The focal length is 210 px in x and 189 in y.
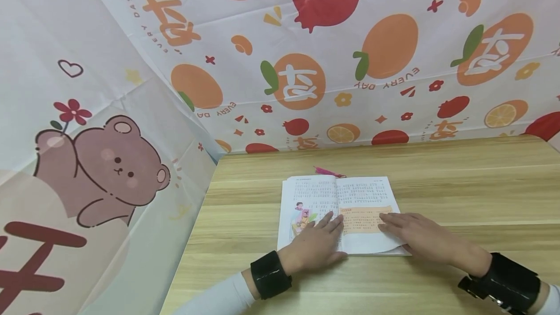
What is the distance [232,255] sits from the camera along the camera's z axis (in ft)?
1.628

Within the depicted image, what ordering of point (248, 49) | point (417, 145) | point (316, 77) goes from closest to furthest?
point (248, 49), point (316, 77), point (417, 145)

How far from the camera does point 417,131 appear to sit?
1.977 feet

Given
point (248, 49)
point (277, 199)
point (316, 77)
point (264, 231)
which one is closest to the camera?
point (248, 49)

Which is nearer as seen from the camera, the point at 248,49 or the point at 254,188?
the point at 248,49

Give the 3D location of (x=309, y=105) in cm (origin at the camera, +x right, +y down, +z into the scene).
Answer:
(7.6, -14.9, 53.5)

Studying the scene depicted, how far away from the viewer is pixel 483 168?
525 millimetres

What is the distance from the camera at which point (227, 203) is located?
0.595 m

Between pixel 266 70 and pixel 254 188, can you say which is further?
pixel 254 188

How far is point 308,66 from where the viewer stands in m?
0.452

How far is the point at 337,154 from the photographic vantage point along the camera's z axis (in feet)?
2.231

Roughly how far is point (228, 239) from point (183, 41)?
489mm

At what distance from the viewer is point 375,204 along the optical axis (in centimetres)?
50.8

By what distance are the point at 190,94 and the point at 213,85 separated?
0.068 meters

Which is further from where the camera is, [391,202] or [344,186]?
[344,186]

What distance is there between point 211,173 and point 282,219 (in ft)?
0.975

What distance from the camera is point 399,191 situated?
539 mm

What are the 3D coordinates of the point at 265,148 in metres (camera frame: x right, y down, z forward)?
(-0.046, -0.034, 0.706)

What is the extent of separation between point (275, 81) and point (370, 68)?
212 millimetres

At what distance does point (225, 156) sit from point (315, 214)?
39.2 centimetres

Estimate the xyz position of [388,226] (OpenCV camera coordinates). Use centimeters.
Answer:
(22.7, 16.1, 42.3)

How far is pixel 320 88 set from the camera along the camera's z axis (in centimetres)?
49.5

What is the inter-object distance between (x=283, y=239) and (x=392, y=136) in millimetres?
465
